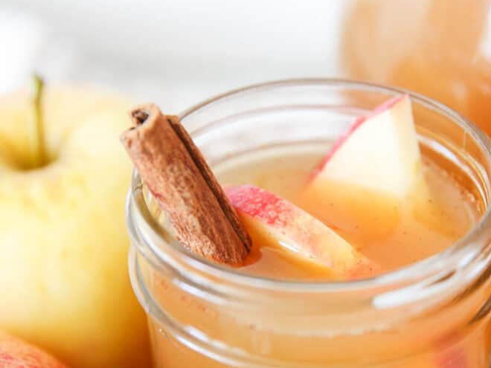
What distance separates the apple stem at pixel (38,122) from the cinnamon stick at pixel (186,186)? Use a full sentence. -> The segment joining the apple stem at pixel (38,122) and the cinnamon stick at pixel (186,186) has a length of 93 mm.
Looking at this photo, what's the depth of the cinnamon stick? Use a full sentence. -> From the lens, the cinnamon stick is about 301 mm away.
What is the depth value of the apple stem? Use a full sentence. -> The distance between the lens and the apple stem is 382 mm.
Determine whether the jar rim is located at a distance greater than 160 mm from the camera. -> Yes
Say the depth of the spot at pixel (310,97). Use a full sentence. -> In this image, the depth of the spot at pixel (310,97) is roughly 352 mm.
